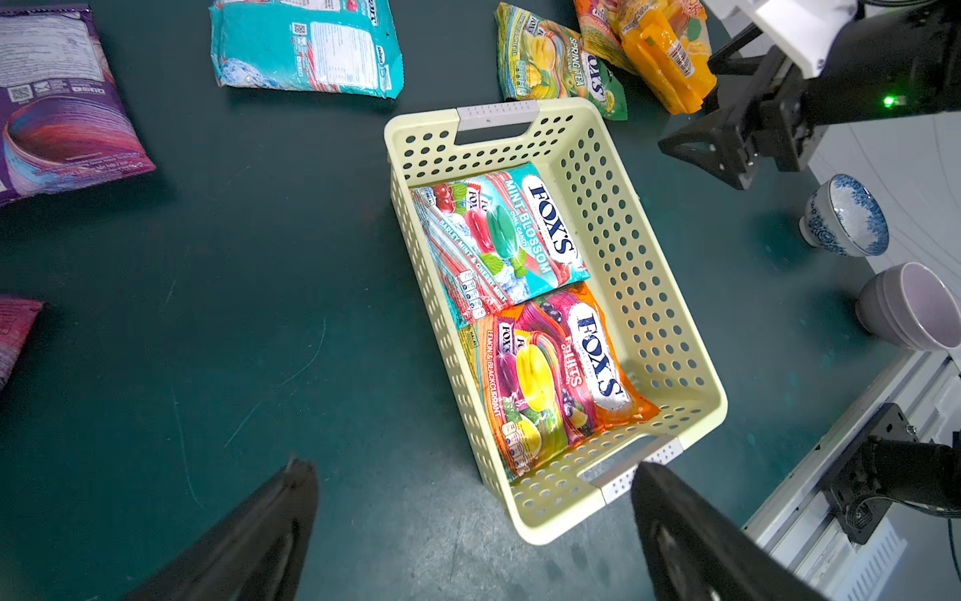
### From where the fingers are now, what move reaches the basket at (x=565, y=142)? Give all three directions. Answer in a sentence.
The move is 9.7 cm to the right, 5.8 cm up and 32.5 cm forward.

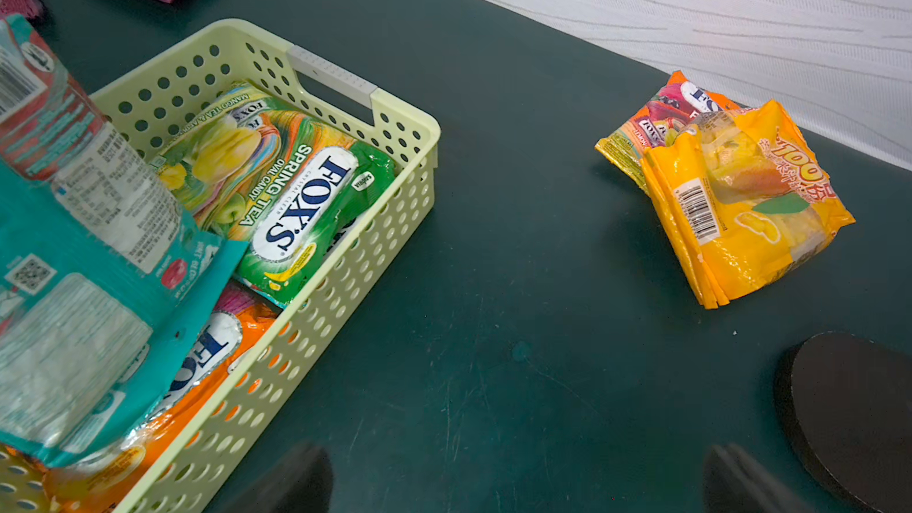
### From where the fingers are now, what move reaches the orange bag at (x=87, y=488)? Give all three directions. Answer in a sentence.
The move is 22.1 cm to the left, 10.6 cm down and 6.4 cm forward.

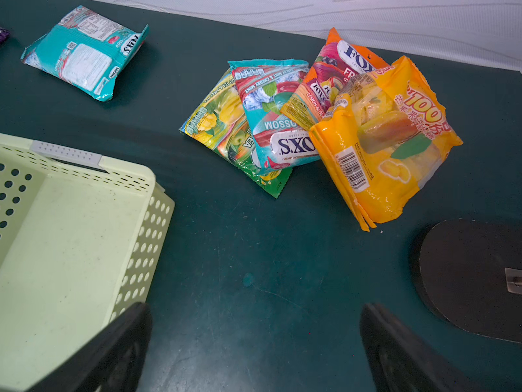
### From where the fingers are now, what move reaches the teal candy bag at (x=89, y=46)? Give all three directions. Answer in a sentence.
The move is 25.6 cm to the left, 12.4 cm up and 33.3 cm forward.

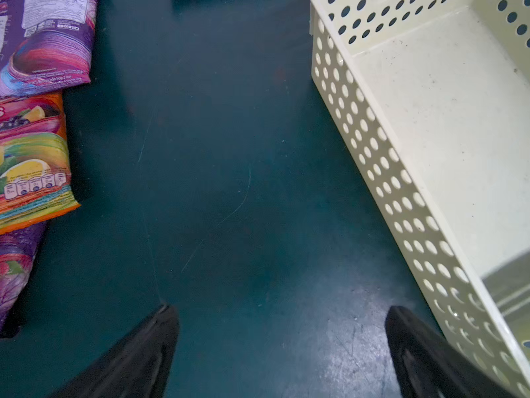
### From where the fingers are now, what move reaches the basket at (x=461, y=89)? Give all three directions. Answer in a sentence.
The move is 17.5 cm to the right, 7.5 cm up and 17.3 cm forward.

